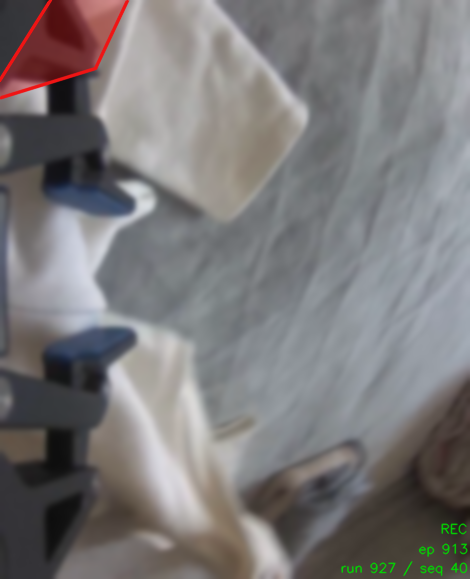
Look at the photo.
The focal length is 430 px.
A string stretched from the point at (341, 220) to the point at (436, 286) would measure 26.5cm.
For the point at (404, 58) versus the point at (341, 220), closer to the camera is the point at (404, 58).
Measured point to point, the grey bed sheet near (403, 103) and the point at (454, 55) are 7.9cm apart.
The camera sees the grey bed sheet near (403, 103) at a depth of 28.8cm.
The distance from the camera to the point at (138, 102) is 18.3cm.
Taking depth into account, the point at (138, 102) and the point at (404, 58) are 20.1cm apart.
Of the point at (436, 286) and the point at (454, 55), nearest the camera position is the point at (454, 55).
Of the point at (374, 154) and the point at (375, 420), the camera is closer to the point at (374, 154).
